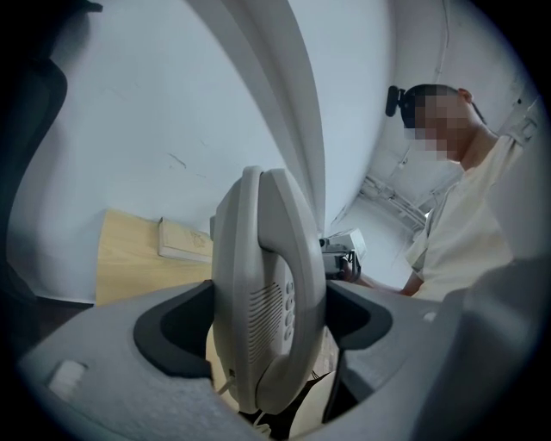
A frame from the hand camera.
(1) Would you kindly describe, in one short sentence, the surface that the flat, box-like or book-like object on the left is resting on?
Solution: It is resting on a light, wood-coloured surface next to a pale wall.
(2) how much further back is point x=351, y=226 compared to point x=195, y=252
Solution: 261.3 centimeters.
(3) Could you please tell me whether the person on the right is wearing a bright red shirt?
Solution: No, the person's shirt is a pale cream colour.
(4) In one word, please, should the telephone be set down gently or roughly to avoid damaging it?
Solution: Gently
